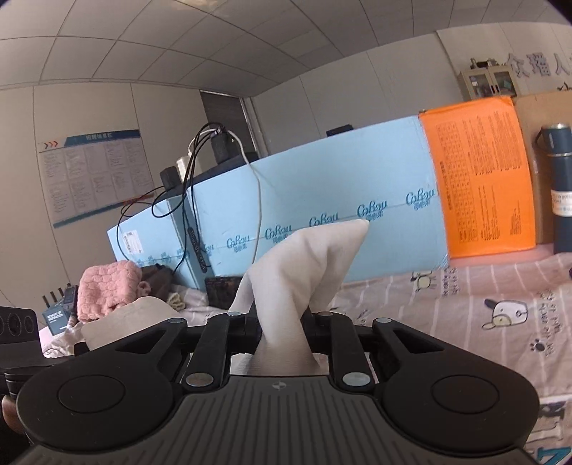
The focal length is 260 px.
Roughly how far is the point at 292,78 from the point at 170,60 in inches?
90.23

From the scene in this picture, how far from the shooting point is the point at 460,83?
2.621 m

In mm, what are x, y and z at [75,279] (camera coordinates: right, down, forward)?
(-1672, 346, 1746)

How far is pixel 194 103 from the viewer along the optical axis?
10.754 feet

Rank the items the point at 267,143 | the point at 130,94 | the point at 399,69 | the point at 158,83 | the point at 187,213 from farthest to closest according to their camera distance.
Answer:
the point at 267,143, the point at 399,69, the point at 158,83, the point at 130,94, the point at 187,213

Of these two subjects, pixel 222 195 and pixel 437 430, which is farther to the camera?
pixel 222 195

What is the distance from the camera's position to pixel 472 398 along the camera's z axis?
40mm

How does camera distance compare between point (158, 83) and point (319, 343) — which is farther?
point (158, 83)

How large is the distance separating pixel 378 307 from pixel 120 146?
281.1cm

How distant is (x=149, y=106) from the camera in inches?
103.56

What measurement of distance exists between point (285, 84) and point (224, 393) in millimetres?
4774

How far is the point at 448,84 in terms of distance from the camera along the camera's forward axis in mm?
2790

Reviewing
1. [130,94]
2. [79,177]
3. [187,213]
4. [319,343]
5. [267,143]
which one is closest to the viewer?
[319,343]

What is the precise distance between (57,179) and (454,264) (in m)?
2.638

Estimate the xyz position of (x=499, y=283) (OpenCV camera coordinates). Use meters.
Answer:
(0.347, 0.071, 0.302)

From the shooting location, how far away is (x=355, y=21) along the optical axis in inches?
91.76

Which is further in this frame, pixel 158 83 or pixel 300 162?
pixel 158 83

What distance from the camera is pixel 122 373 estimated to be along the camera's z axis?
0.054 metres

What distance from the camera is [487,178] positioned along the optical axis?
0.364m

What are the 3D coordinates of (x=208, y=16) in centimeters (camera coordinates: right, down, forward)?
(-62.3, -202.8, 175.5)

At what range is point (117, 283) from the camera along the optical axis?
0.525 m

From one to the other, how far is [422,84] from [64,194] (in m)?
4.567

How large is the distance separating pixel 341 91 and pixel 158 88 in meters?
2.700
